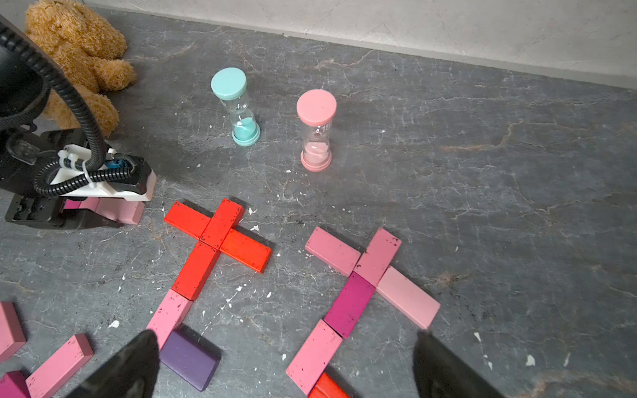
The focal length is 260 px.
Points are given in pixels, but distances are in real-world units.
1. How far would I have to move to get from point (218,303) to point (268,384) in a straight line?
About 0.097 meters
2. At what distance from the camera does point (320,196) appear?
About 0.349 meters
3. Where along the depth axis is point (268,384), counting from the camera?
About 0.264 meters
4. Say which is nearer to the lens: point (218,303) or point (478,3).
Point (218,303)
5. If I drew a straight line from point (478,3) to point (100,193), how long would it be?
About 0.547 meters
